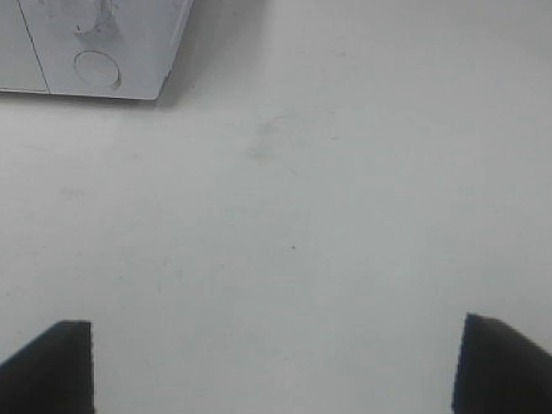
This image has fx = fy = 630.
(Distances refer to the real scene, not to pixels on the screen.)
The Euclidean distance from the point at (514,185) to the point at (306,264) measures 0.181 meters.
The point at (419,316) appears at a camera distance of 0.411 meters.
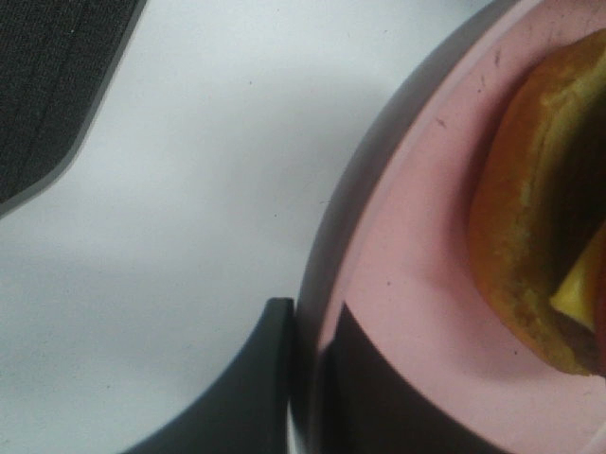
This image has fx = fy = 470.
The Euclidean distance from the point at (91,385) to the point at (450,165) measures 0.215 meters.
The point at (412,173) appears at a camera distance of 0.110 meters.
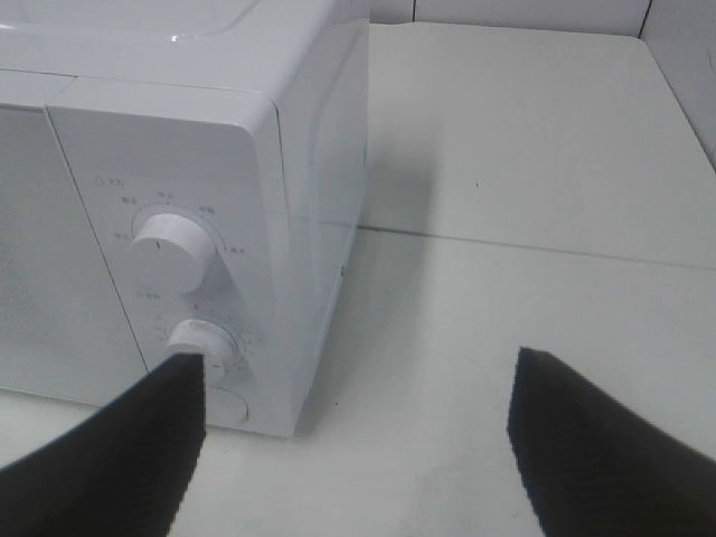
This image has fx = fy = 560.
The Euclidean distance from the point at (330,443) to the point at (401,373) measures 0.081 meters.
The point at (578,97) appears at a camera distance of 0.801 meters.
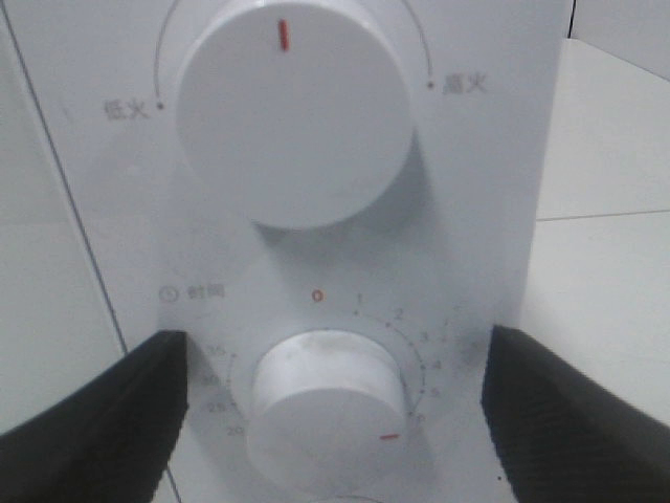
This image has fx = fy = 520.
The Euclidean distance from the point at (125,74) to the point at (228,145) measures 0.027 meters.
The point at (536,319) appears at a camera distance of 0.310 meters.
